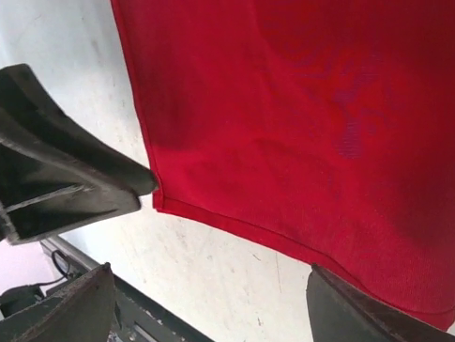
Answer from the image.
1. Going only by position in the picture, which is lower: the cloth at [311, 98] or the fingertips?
The fingertips.
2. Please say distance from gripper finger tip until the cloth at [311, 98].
90 mm.
